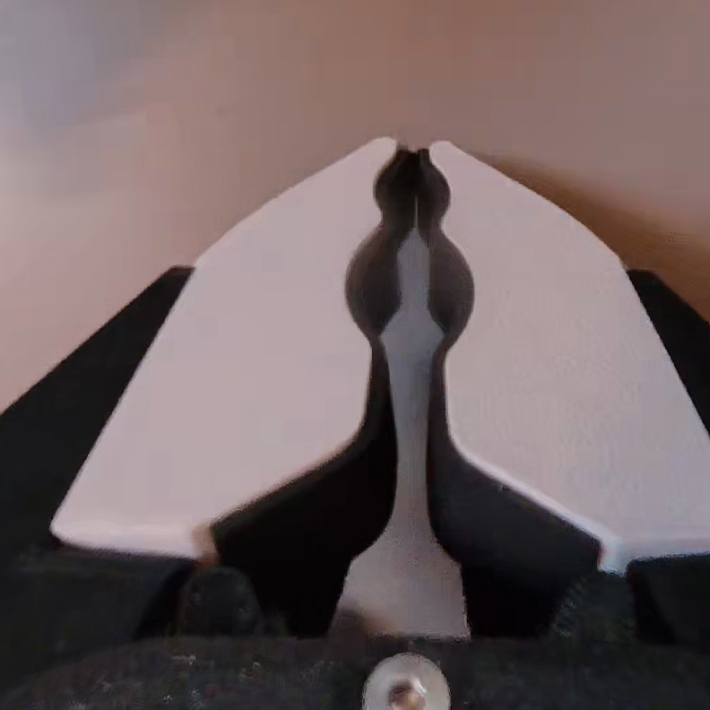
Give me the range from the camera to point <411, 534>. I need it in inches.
7
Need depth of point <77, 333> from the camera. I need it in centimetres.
16
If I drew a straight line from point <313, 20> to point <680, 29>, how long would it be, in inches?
3
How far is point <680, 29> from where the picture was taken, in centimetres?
14
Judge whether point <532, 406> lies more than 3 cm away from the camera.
Yes.
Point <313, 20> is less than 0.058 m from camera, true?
No.
